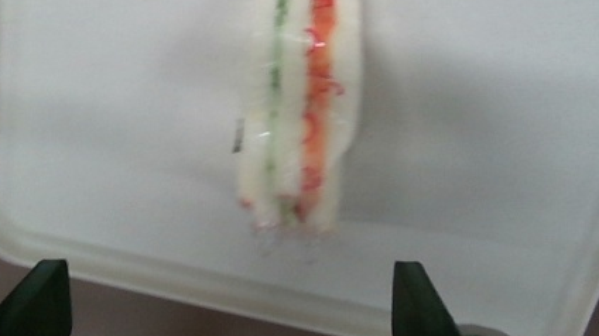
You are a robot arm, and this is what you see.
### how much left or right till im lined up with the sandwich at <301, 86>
Right by 2.4 cm

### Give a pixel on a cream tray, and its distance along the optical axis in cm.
<105, 31>, 30.8 cm

